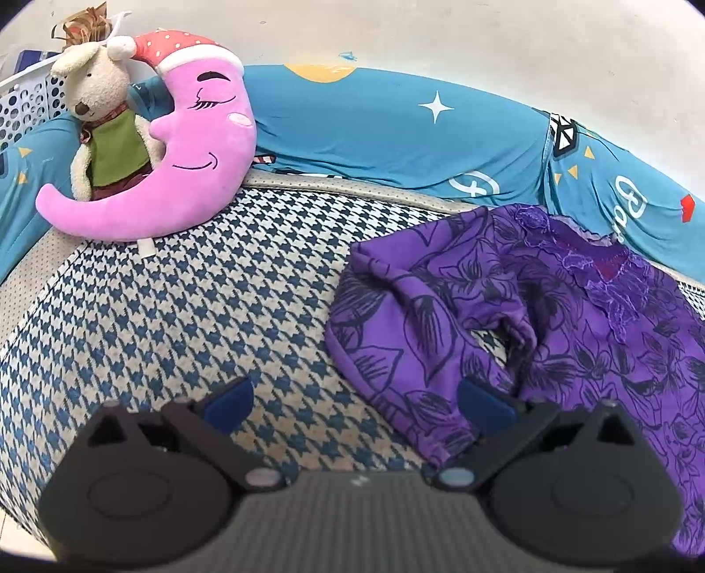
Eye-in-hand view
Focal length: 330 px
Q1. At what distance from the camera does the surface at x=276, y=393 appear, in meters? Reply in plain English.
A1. The camera is separated from the surface at x=276, y=393 by 0.240 m.

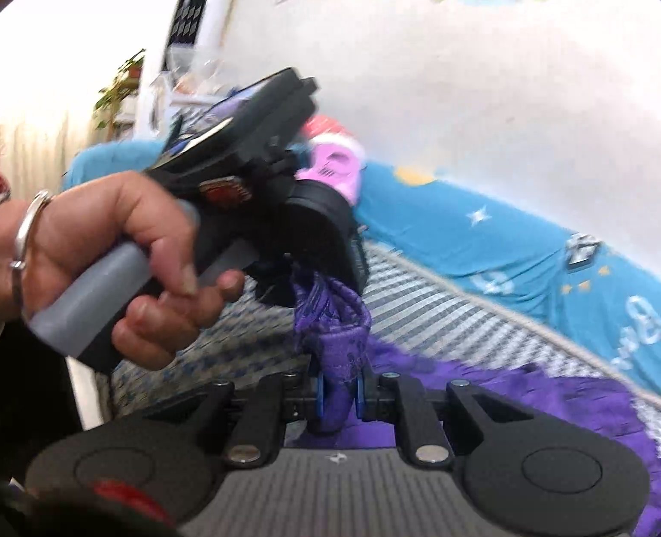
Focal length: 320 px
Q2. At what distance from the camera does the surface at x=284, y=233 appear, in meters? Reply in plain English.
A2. The camera is separated from the surface at x=284, y=233 by 0.199 m.

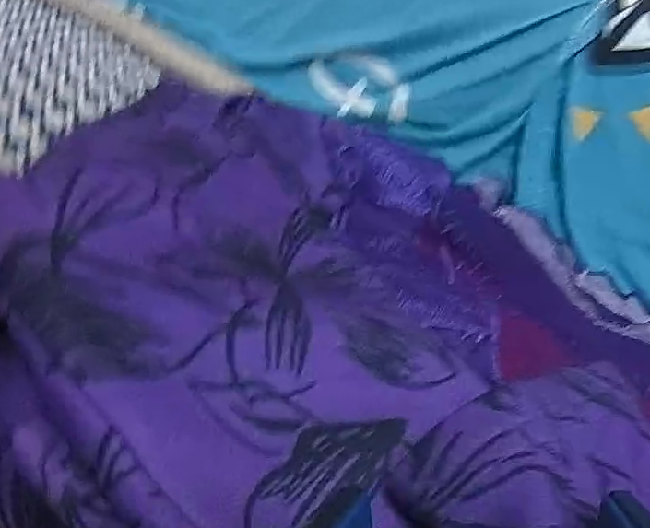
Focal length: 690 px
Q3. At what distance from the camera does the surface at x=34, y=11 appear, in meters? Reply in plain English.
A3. The camera is separated from the surface at x=34, y=11 by 0.457 m.

